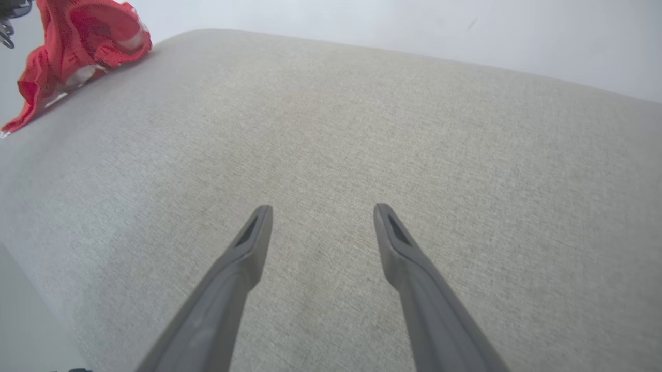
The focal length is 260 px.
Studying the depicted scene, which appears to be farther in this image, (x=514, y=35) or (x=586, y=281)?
(x=514, y=35)

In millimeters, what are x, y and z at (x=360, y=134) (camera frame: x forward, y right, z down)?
(236, 27, -67)

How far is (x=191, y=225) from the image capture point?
8.09 inches

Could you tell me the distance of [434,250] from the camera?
16.7cm

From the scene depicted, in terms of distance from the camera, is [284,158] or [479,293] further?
[284,158]

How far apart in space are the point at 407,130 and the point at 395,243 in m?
0.173

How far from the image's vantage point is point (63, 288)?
0.631ft

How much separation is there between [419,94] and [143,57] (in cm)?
46.5

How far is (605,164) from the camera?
0.633ft

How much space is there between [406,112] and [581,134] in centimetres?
15.6

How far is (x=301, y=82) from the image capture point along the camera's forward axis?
0.300 metres

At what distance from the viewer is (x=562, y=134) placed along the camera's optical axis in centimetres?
21.7

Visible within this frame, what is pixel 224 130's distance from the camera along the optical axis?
0.851ft

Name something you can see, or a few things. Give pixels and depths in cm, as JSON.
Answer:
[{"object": "garment", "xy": [78, 41], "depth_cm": 37.5}]

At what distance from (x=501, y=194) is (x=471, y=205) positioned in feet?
0.086

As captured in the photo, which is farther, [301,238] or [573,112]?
[573,112]

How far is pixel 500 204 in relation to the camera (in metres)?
0.179

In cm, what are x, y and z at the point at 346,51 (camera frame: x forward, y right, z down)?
(35.8, 2.1, -22.3)
